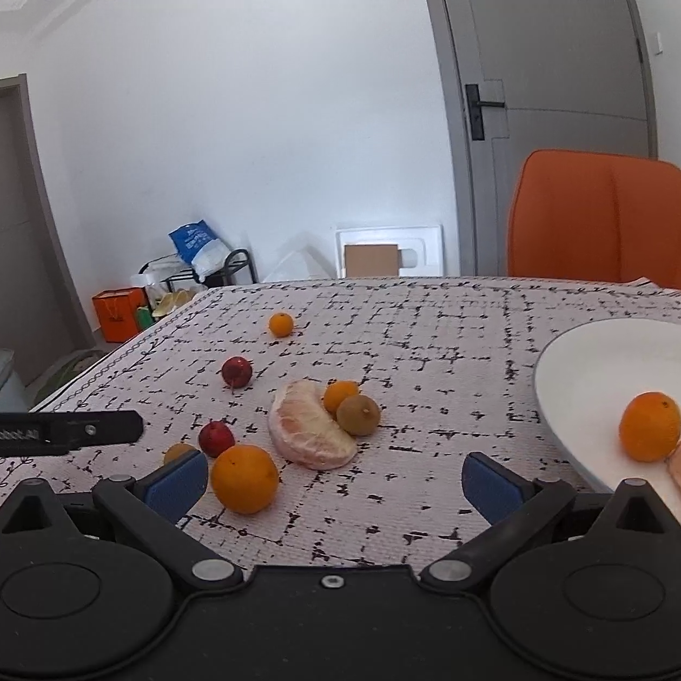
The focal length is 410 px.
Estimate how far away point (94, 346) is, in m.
2.440
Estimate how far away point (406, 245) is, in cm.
165.7
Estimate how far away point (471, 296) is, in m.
0.421
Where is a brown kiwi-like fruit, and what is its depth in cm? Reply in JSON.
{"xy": [358, 416], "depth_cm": 24.9}
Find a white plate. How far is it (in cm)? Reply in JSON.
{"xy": [590, 372], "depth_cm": 23.8}
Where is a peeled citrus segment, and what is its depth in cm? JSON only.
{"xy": [304, 433], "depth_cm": 24.3}
